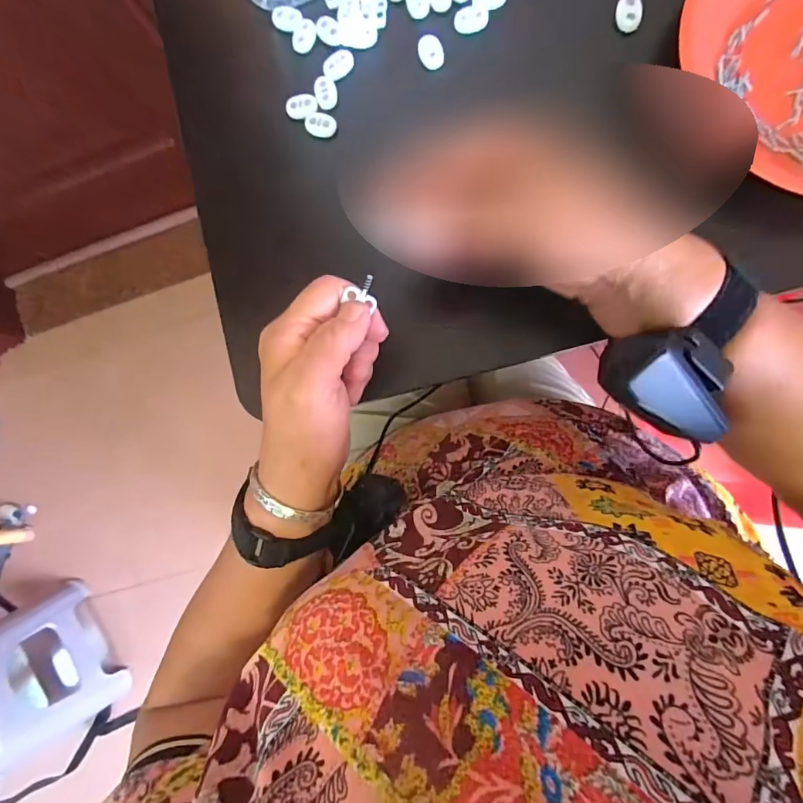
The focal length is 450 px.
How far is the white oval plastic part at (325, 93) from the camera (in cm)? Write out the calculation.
Opposite edges: (324, 76), (327, 110)
Actual span ≈ 2.5 cm
Span in pixels = √((327 − 324)² + (110 − 76)²) = 34 px
Distance = focal length × actual span / span in pixels = 450 × 2.5 / 34 = 33.1 cm
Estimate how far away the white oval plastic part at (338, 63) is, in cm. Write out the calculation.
Opposite edges: (338, 50), (338, 80)
Actual span ≈ 2.2 cm
Span in pixels = 80 − 50 = 30 px
Distance = focal length × actual span / span in pixels = 450 × 2.2 / 30 = 33.0 cm
